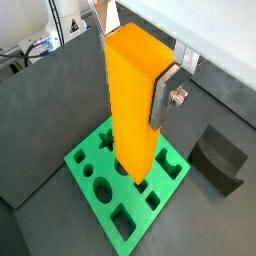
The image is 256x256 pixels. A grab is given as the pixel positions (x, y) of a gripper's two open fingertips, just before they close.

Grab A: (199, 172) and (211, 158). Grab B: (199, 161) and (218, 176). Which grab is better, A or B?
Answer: A

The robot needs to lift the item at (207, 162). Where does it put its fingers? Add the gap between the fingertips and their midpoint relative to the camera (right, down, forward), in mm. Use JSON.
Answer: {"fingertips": [[213, 185], [231, 173]], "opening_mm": 60, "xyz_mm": [248, 96, 394]}

